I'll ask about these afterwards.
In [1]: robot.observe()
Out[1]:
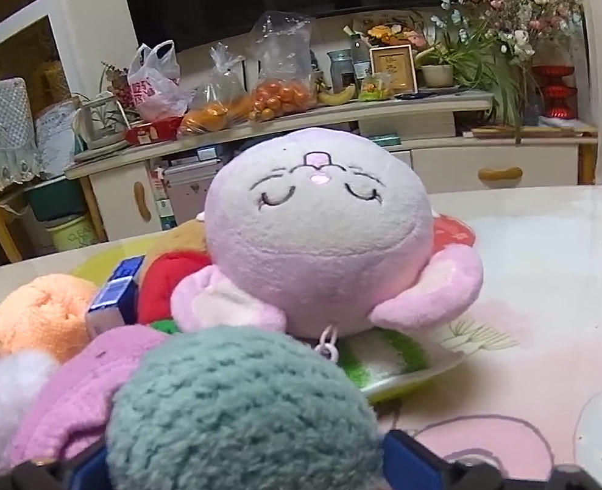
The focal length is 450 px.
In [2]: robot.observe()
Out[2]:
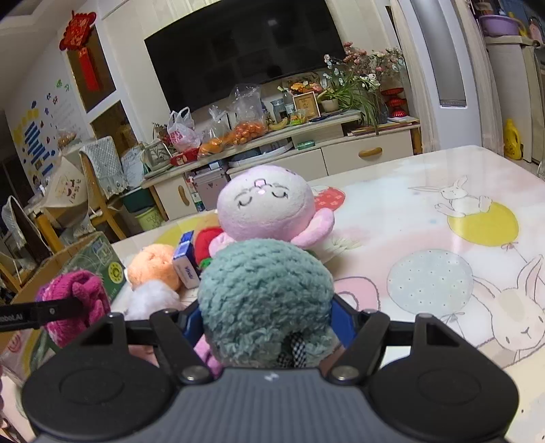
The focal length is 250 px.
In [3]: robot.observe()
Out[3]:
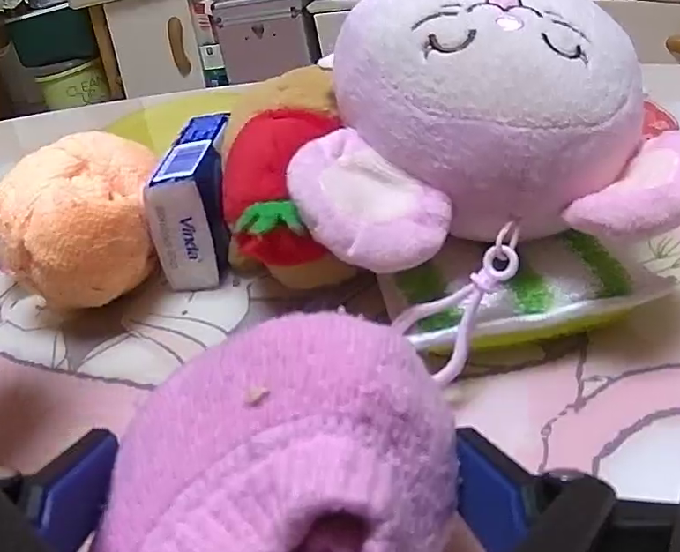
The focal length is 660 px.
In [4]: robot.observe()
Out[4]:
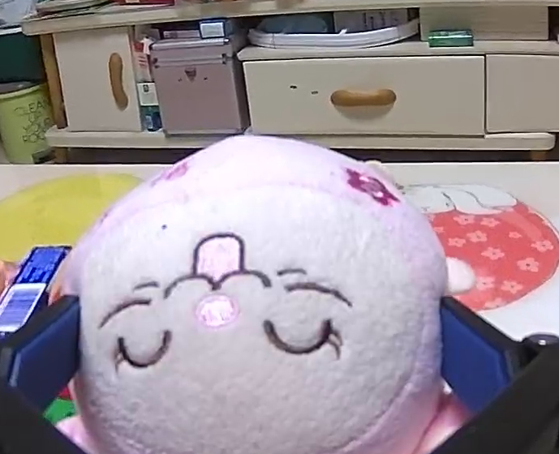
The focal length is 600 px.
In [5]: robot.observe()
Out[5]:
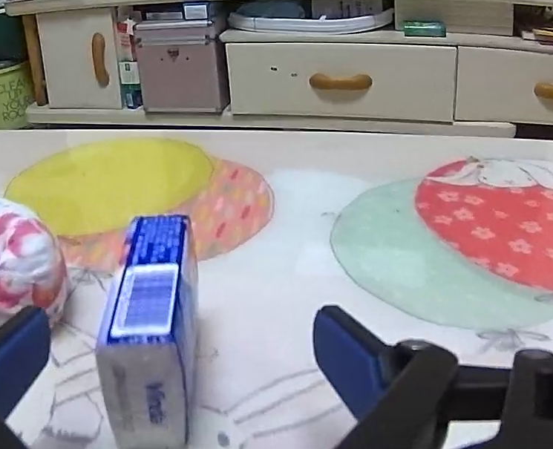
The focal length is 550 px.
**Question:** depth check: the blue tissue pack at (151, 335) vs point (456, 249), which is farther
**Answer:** Point (456, 249) is further away.

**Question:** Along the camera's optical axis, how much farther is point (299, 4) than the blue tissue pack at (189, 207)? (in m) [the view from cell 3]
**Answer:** 0.986 m behind.

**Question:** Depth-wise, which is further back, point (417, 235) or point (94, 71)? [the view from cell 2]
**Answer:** Point (94, 71), I'd say.

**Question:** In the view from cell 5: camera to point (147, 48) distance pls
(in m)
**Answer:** It's 1.198 m away.

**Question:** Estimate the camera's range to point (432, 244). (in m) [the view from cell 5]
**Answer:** Somewhere near 0.259 m.

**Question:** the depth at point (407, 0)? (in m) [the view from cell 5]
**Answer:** It's 1.113 m away.

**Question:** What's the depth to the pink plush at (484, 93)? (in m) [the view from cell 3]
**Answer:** It's 0.178 m away.

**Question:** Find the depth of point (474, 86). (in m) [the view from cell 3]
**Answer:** Estimated at 0.179 m.

